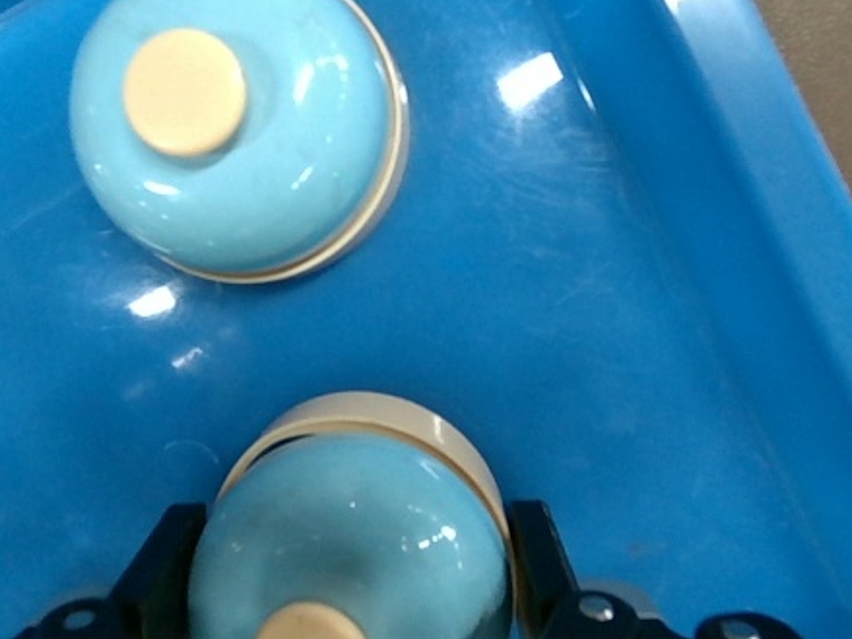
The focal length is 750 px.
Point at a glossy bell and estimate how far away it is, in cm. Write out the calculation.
Position in the image: (352, 579)
Edge pixels: (191, 576), (507, 576)
Apparent size = 507 − 191 = 316 px
Actual size ≈ 5.5 cm
Distance from the camera = focal length × actual size / apparent size = 750 × 5.5 / 316 = 13.1 cm
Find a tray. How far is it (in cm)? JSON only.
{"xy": [790, 276], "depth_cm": 12.2}
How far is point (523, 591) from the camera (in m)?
0.13
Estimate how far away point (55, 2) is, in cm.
16.3
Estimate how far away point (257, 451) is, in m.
0.15
